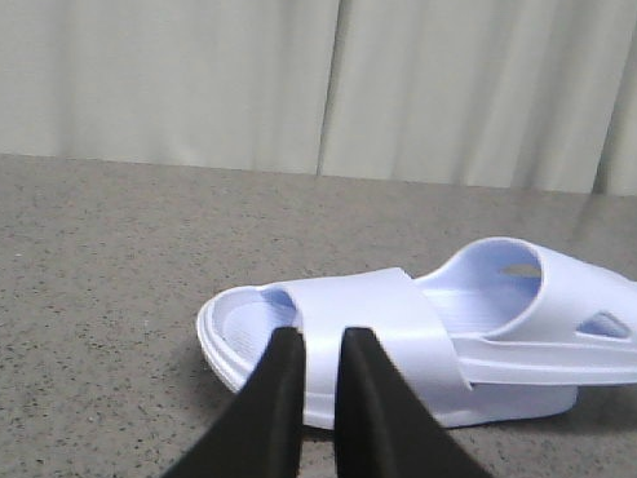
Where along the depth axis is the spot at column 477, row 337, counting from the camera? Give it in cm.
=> 33.5 centimeters from the camera.
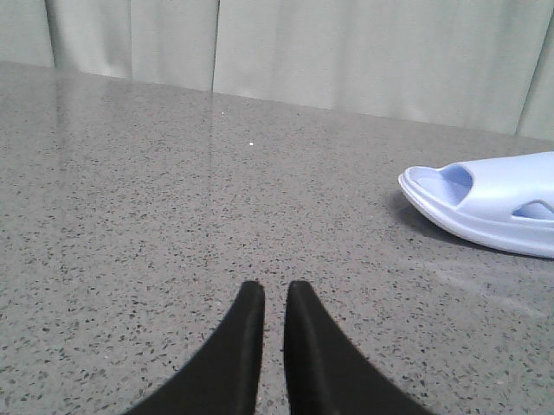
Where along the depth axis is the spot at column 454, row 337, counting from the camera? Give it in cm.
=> 22.7 centimeters from the camera.
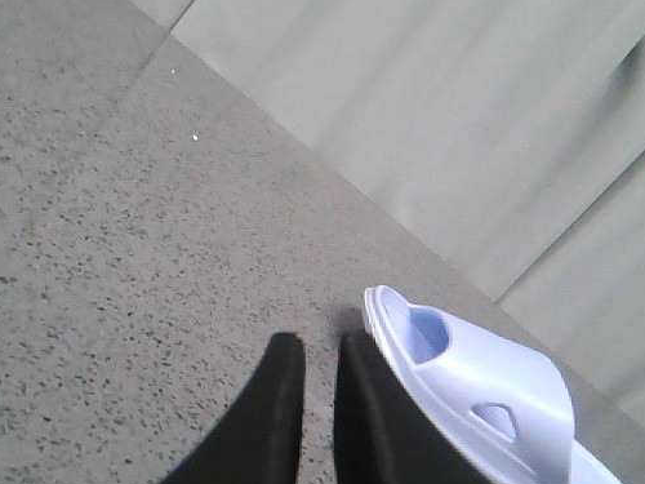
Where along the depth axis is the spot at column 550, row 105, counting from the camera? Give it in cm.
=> 61.9 centimeters from the camera.
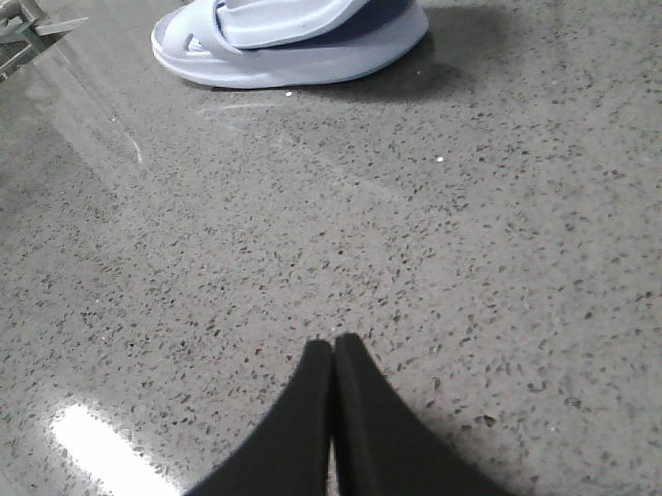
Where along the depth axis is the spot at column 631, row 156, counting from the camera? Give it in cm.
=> 18.8 centimeters from the camera.
